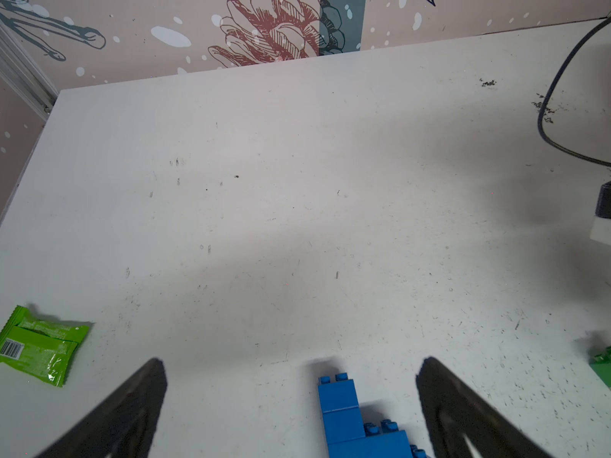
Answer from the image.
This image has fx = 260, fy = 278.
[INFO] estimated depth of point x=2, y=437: 223 mm
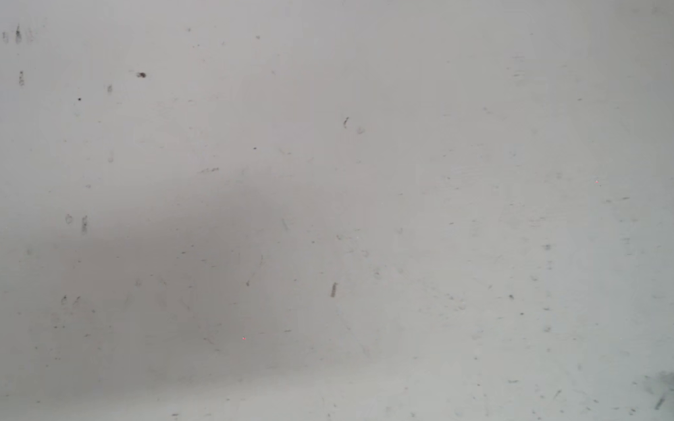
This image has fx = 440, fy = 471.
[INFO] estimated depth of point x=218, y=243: 264 mm
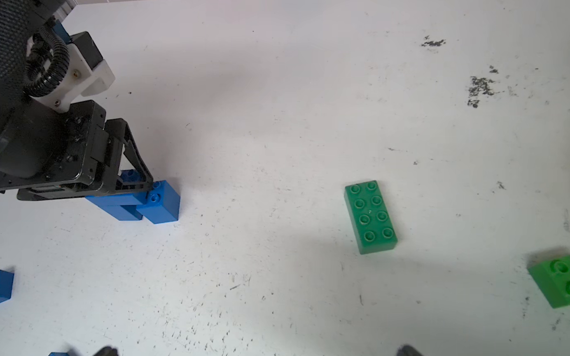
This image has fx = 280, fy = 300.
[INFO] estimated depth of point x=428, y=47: 411 mm
